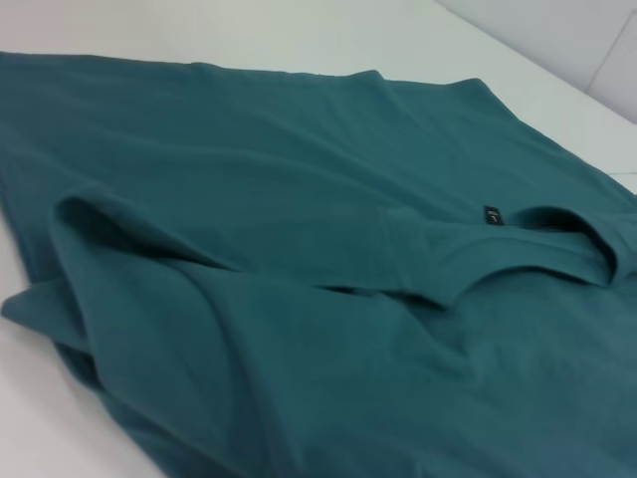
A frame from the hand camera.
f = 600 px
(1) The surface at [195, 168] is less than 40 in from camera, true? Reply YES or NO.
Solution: YES
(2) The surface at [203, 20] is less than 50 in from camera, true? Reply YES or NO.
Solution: YES
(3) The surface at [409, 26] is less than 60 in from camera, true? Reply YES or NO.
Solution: YES
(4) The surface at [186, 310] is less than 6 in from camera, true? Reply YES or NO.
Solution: NO
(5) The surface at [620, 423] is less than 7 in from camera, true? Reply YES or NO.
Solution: NO
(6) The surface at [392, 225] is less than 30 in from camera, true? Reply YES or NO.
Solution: YES
